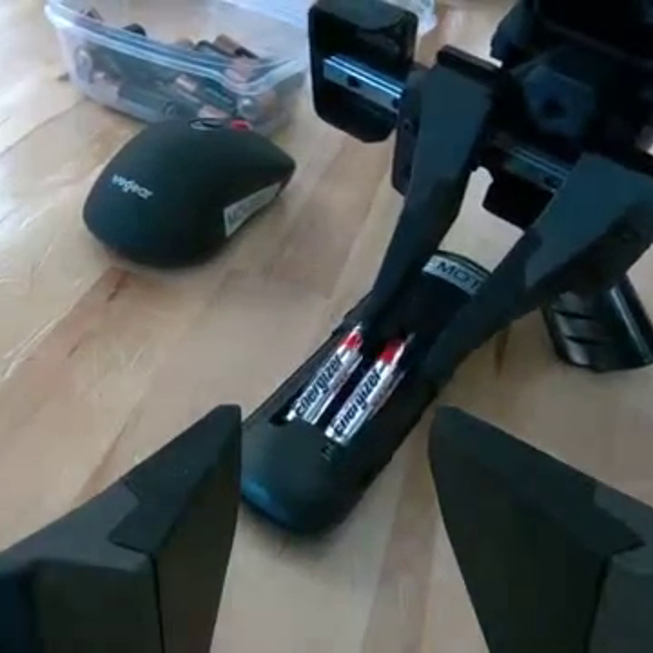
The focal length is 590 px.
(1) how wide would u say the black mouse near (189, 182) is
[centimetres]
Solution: 5.7
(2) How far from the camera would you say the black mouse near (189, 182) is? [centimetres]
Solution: 23.5
